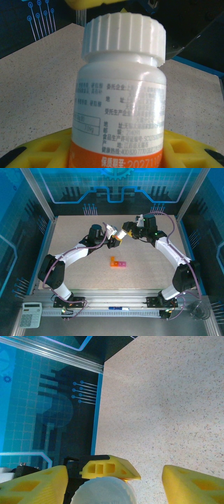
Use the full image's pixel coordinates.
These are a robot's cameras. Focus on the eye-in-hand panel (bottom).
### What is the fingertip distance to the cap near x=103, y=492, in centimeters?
1.4 centimeters

